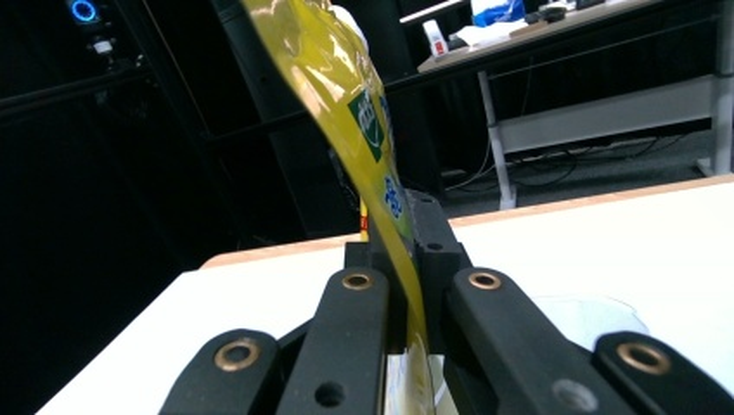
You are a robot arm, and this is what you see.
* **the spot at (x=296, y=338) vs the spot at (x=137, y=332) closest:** the spot at (x=296, y=338)
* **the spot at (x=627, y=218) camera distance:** 14.6 in
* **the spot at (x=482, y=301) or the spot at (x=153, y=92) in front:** the spot at (x=482, y=301)
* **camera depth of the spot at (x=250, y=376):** 2.1 in
